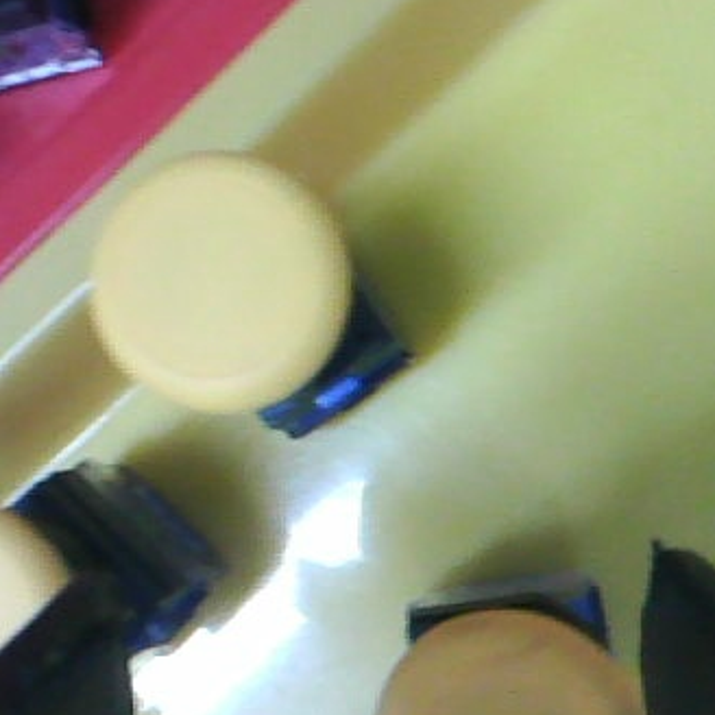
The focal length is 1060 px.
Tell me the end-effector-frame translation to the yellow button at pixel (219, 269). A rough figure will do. left by 2 cm, then up by 3 cm, then forward by 5 cm
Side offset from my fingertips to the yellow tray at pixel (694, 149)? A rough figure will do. right by 6 cm
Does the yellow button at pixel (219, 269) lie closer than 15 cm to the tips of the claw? yes
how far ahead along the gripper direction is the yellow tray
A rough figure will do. about 12 cm
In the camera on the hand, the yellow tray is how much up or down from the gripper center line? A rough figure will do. up by 3 cm
